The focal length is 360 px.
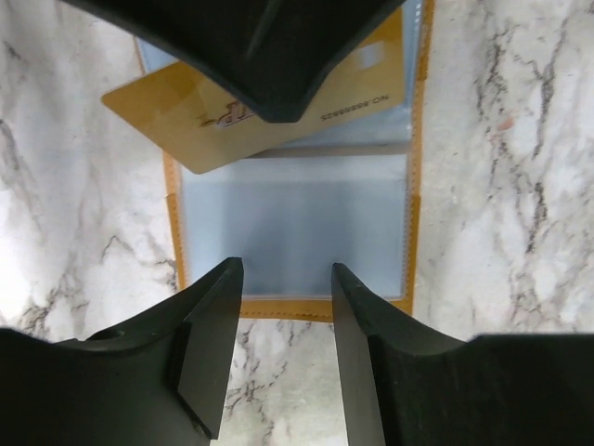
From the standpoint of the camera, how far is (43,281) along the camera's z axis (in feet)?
0.588

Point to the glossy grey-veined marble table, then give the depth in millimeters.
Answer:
(510, 232), 152 millimeters

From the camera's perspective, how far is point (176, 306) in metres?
0.095

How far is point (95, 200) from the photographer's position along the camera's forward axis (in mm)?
162

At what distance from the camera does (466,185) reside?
147 millimetres

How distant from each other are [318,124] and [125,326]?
0.091 meters

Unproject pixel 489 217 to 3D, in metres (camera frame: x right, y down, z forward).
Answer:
(0.079, -0.004, 0.151)

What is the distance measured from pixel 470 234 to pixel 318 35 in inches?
4.28

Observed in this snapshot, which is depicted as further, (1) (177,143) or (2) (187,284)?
(2) (187,284)

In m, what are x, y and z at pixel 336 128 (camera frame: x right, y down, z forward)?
(0.015, -0.039, 0.143)

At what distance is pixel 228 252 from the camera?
0.164 meters

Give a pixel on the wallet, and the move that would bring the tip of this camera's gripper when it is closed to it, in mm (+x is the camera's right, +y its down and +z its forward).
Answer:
[415,186], offset (54, -36, 0)

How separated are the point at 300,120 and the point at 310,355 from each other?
114 millimetres

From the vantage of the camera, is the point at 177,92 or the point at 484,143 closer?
the point at 177,92

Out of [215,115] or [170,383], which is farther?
[215,115]

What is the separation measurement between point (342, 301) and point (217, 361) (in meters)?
0.040

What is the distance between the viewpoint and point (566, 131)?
0.450 ft

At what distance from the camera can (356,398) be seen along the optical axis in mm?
78

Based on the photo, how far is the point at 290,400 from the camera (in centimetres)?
19.1
